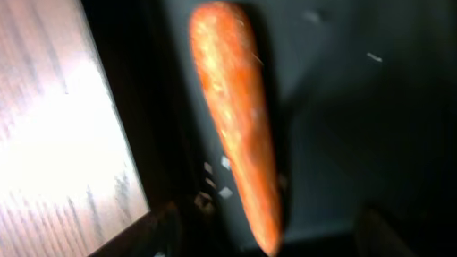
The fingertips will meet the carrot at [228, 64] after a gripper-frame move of 18 mm left, 33 mm up and 61 mm forward.
